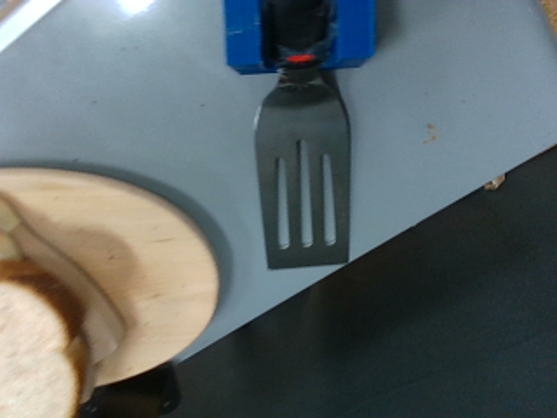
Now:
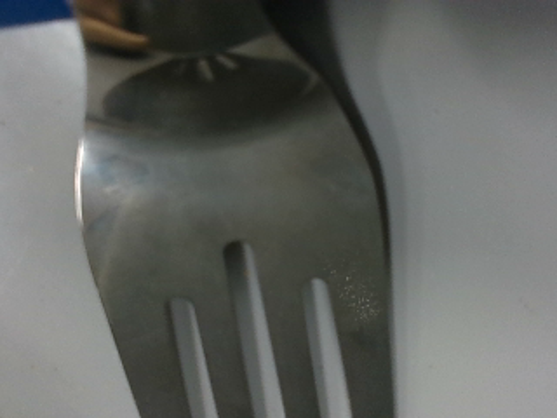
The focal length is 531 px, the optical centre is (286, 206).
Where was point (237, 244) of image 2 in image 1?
[300, 140]
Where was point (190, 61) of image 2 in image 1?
[295, 85]
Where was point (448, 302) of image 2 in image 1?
[366, 166]
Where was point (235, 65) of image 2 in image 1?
[309, 86]
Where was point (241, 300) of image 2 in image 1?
[298, 160]
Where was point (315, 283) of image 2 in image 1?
[325, 155]
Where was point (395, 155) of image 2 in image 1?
[352, 115]
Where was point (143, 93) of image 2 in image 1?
[281, 92]
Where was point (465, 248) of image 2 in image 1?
[373, 147]
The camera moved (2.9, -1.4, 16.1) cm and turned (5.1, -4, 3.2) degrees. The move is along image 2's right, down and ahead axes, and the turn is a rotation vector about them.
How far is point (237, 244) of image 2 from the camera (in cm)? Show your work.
Match in image 1: (300, 140)
Lens distortion: small
Without the rotation = (300, 140) rotated by (-5.1, 4, -3.2) degrees = (335, 186)
Parallax in x = 335 - 237 = 98 px
Pixels from centre = 335 - 286 = 49 px
Depth = (focal length * move right - pixels from centre * move ahead) / parallax = (531 * 2.9 - 49 * 16.1) / 98 = (1539.9 - 788.9) / 98 = 751 / 98 = 7.7 cm
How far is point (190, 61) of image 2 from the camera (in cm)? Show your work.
Match in image 1: (295, 85)
Lens distortion: small
Without the rotation = (295, 85) rotated by (-5.1, 4, -3.2) degrees = (326, 132)
Parallax in x = 326 - 190 = 136 px
Pixels from centre = 326 - 286 = 40 px
Depth = (focal length * move right - pixels from centre * move ahead) / parallax = (531 * 2.9 - 40 * 16.1) / 136 = (1539.9 - 644) / 136 = 895.9 / 136 = 6.6 cm
